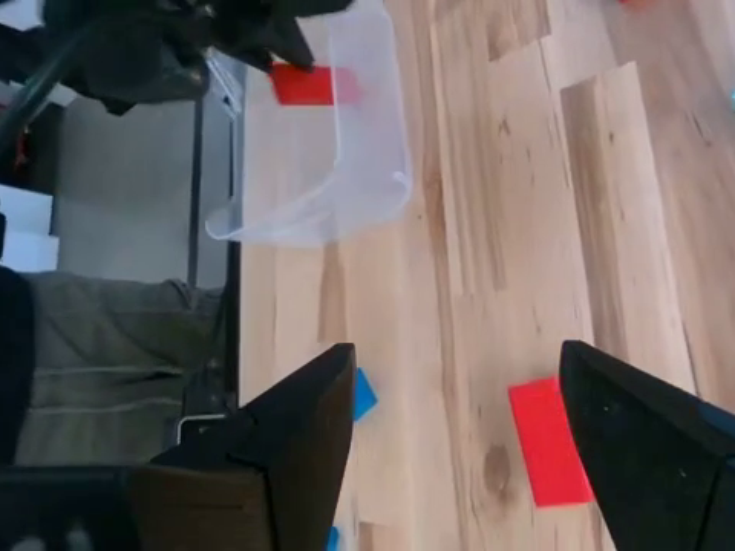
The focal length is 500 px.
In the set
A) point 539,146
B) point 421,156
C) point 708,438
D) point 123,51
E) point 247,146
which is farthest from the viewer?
point 247,146

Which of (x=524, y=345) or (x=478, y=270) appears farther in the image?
(x=478, y=270)

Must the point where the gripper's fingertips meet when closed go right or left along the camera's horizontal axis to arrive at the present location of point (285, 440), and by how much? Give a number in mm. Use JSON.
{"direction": "left", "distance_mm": 32}

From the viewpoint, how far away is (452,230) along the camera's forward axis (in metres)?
0.330

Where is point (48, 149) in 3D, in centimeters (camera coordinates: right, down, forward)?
(-197.0, -78.4, 326.9)

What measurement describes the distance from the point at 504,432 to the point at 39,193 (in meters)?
3.409

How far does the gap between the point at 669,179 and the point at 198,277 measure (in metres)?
2.029

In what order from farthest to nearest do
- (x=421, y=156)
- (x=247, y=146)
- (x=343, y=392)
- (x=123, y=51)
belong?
1. (x=247, y=146)
2. (x=421, y=156)
3. (x=123, y=51)
4. (x=343, y=392)

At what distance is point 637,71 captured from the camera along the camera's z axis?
0.857ft

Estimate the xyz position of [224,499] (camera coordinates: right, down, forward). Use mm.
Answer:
(-14, 22, 50)

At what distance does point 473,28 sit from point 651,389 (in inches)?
12.96

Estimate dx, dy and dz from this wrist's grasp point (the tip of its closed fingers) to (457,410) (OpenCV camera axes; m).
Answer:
(0.035, 0.066, 0.200)

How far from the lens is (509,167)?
0.307m

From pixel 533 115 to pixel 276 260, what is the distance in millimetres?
252

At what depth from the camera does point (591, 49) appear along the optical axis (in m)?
0.281

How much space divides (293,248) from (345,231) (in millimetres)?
71

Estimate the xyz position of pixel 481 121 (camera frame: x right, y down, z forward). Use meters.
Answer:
(0.077, -0.103, 0.326)

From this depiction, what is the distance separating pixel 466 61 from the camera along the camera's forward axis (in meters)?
0.342

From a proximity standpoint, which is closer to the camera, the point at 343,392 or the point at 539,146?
the point at 343,392

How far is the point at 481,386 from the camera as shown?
299 millimetres

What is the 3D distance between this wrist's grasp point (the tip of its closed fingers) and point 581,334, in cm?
18.3

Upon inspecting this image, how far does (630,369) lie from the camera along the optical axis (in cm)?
8.6

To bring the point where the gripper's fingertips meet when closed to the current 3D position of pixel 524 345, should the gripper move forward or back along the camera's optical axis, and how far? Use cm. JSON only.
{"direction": "forward", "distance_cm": 17.6}

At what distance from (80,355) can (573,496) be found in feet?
2.372

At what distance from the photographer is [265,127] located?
0.494 meters

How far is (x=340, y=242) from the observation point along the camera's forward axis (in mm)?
400

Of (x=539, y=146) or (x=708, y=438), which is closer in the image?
(x=708, y=438)
